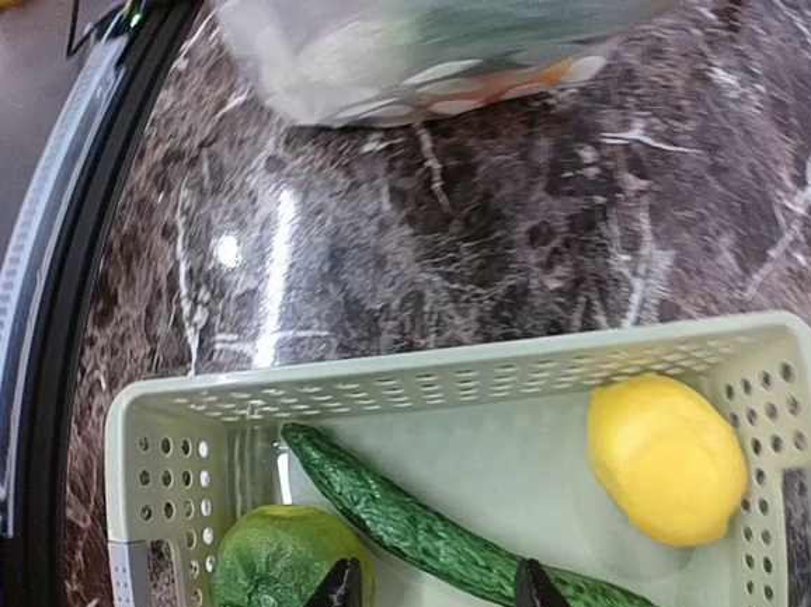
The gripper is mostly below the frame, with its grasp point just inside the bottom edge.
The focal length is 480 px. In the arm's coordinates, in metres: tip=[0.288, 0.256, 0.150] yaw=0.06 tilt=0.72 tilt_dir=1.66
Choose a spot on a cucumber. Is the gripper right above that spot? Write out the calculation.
Cucumber: at (413, 532)
Going straight down, the gripper lands at: (446, 524)
Offset right in the image ≈ -0.015 m
Offset up in the image ≈ -0.004 m
Image right, in the arm's axes = (cos(yaw), sin(yaw)) = (cos(0.06), sin(0.06)) = (0.998, 0.060)
Image up, in the arm's axes = (-sin(yaw), cos(yaw)) = (-0.060, 0.998)
Move = offset right × image right + offset up × image up = -0.015 × (0.998, 0.060) + (-0.004) × (-0.060, 0.998) = (-0.015, -0.005) m
New position = tip + move = (0.288, 0.256) + (-0.015, -0.005) = (0.273, 0.251) m
Distance to move = √((-0.015)² + (-0.005)²) = 0.016 m
Lined up (within 0.02 m)? 0.016 < 0.02, so yes
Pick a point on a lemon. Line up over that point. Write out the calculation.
Lemon: at (665, 454)
Going straight down, the gripper lands at: (446, 524)
Offset right in the image ≈ 0.088 m
Offset up in the image ≈ 0.026 m
Image right, in the arm's axes = (cos(yaw), sin(yaw)) = (cos(0.06), sin(0.06)) = (0.998, 0.060)
Image up, in the arm's axes = (-sin(yaw), cos(yaw)) = (-0.060, 0.998)
Move = offset right × image right + offset up × image up = 0.088 × (0.998, 0.060) + 0.026 × (-0.060, 0.998) = (0.086, 0.031) m
New position = tip + move = (0.288, 0.256) + (0.086, 0.031) = (0.374, 0.287) m
Distance to move = √(0.086² + 0.031²) = 0.091 m
Lined up already (within 0.02 m)? 0.091 ≥ 0.02, so no
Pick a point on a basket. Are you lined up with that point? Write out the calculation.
Basket: at (194, 454)
Going straight down, the gripper lands at: (446, 524)
Offset right in the image ≈ -0.121 m
Offset up in the image ≈ 0.027 m
Image right, in the arm's axes = (cos(yaw), sin(yaw)) = (cos(0.06), sin(0.06)) = (0.998, 0.060)
Image up, in the arm's axes = (-sin(yaw), cos(yaw)) = (-0.060, 0.998)
Move = offset right × image right + offset up × image up = -0.121 × (0.998, 0.060) + 0.027 × (-0.060, 0.998) = (-0.122, 0.020) m
New position = tip + move = (0.288, 0.256) + (-0.122, 0.020) = (0.166, 0.276) m
Distance to move = √((-0.122)² + 0.020²) = 0.124 m
Lined up (within 0.02 m)? 0.124 ≥ 0.02, so no
